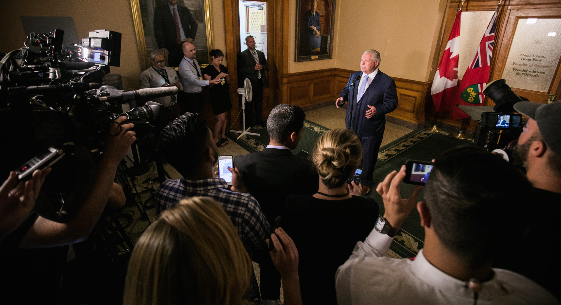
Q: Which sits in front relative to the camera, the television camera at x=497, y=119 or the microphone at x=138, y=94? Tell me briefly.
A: Closer: the microphone
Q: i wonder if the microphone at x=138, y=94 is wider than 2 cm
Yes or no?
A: yes
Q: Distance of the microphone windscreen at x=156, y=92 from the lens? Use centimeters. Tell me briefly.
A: 103 cm.
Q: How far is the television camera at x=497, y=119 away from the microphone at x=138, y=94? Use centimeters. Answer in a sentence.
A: I'd say 169 cm.
